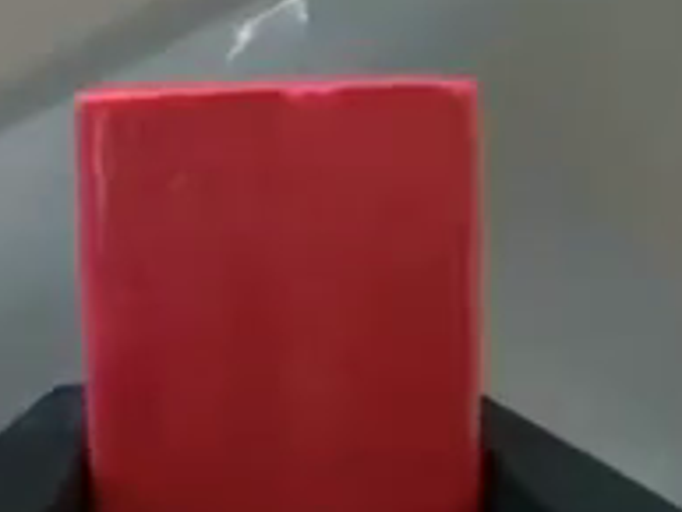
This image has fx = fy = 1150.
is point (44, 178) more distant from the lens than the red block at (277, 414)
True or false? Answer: True.
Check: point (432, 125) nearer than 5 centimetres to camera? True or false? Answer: False.
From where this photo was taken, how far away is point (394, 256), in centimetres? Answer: Maybe 8.7 centimetres.
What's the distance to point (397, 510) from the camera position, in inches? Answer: Estimated at 3.5 inches.
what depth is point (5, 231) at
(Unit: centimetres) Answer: 17.9 centimetres, roughly.
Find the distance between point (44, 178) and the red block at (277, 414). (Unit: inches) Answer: Around 4.3 inches, point to point.
